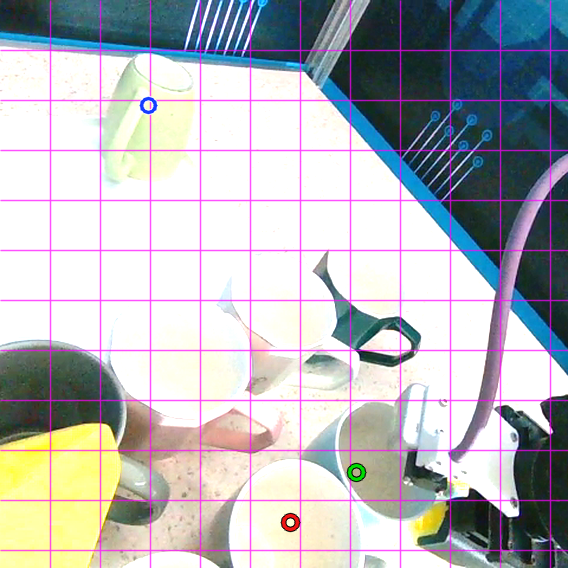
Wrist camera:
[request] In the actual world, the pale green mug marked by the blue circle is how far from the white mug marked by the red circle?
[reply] 37cm
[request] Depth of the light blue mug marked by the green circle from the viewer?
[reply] 34cm
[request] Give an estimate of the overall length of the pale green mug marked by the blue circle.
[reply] 12cm
